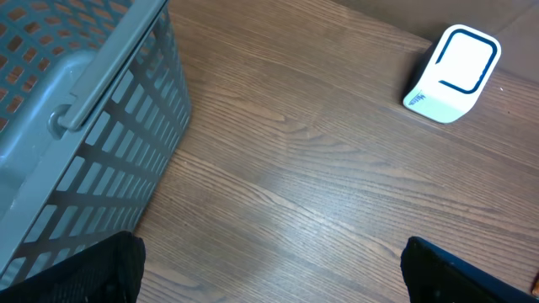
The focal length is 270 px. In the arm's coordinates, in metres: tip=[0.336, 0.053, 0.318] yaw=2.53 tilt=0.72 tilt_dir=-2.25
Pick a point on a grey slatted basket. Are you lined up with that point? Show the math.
Grey slatted basket: pixel (96, 104)
Where the gripper would land if it went straight down: (254, 230)
Gap right in the image ≈ -0.101 m
Gap up in the image ≈ 0.076 m
Image right, in the arm's axes = (cos(yaw), sin(yaw)) = (cos(2.53), sin(2.53)) = (-0.819, 0.574)
Image up, in the arm's axes = (-sin(yaw), cos(yaw)) = (-0.574, -0.819)
Move = gap right * image right + gap up * image up = -0.101 * (-0.819, 0.574) + 0.076 * (-0.574, -0.819) = (0.039, -0.120) m
New position = tip + move = (0.336, 0.053) + (0.039, -0.120) = (0.375, -0.067) m
Distance to move = sqrt(0.039^2 + (-0.120)^2) = 0.126 m
Lined up (within 0.02 m)? 0.126 >= 0.02, so no
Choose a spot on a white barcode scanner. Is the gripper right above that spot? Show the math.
White barcode scanner: pixel (444, 93)
Where the gripper would land if it went straight down: (254, 230)
Gap right in the image ≈ 0.278 m
Gap up in the image ≈ 0.204 m
Image right, in the arm's axes = (cos(yaw), sin(yaw)) = (cos(2.53), sin(2.53)) = (-0.819, 0.574)
Image up, in the arm's axes = (-sin(yaw), cos(yaw)) = (-0.574, -0.819)
Move = gap right * image right + gap up * image up = 0.278 * (-0.819, 0.574) + 0.204 * (-0.574, -0.819) = (-0.345, -0.008) m
New position = tip + move = (0.336, 0.053) + (-0.345, -0.008) = (-0.009, 0.045) m
Distance to move = sqrt((-0.345)^2 + (-0.008)^2) = 0.345 m
Lined up (within 0.02 m)? 0.345 >= 0.02, so no
